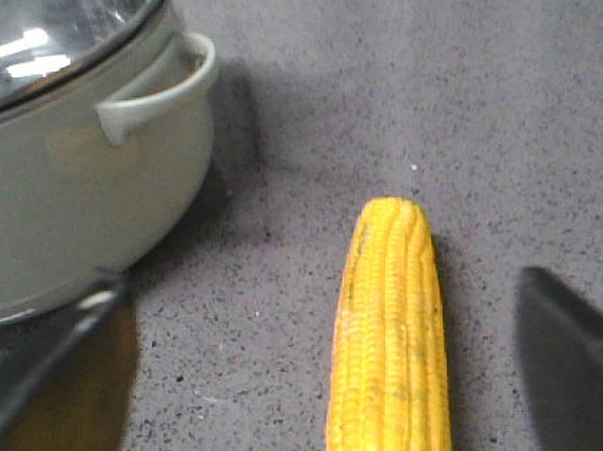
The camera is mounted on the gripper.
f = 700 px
end effector lateral offset to the corn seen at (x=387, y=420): 25 mm to the right.
sensor-to-corn distance: 269 mm.
the corn vertical misalignment, end effector frame: 128 mm down.
